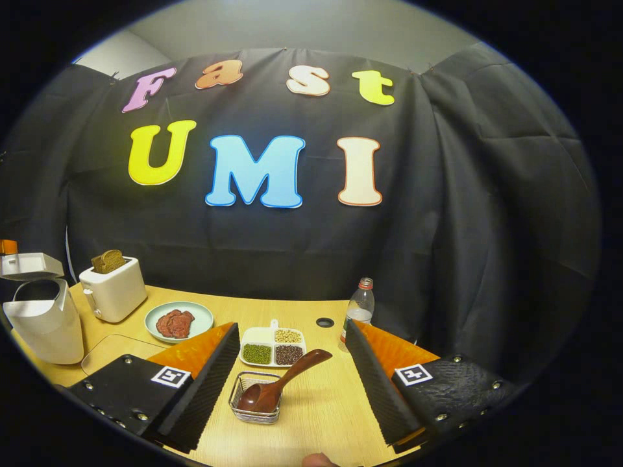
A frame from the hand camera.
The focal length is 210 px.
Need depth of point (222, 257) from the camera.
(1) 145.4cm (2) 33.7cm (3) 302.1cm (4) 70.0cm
4
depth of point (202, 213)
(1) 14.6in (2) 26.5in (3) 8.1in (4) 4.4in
2
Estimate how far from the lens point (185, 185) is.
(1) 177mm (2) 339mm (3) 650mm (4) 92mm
3
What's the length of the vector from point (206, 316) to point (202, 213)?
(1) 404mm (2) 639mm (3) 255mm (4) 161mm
1
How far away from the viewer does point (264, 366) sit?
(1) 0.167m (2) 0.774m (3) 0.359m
3
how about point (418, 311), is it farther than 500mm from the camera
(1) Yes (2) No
1
